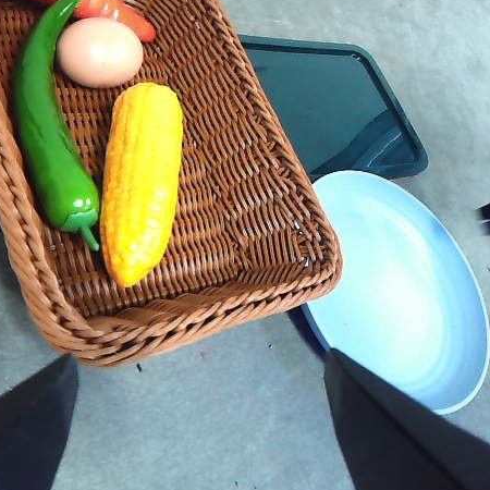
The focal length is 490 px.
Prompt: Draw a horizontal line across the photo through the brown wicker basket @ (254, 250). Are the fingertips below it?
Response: Yes.

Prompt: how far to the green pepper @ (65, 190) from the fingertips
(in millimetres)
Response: Roughly 173 millimetres.

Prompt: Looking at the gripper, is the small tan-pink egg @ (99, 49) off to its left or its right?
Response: Left.

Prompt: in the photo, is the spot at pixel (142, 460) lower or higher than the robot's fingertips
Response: Lower.

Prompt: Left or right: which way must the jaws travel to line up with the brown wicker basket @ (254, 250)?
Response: Right.

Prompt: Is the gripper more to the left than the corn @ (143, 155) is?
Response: No.

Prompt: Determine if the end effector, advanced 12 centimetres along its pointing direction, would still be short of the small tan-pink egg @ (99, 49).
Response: Yes.

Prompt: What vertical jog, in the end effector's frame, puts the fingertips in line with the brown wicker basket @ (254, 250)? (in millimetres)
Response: Down 52 millimetres.

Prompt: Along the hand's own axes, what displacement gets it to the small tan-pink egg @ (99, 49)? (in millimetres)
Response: Left 68 millimetres / up 78 millimetres / forward 242 millimetres.

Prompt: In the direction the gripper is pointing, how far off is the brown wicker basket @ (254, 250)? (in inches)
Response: Roughly 8.4 inches.

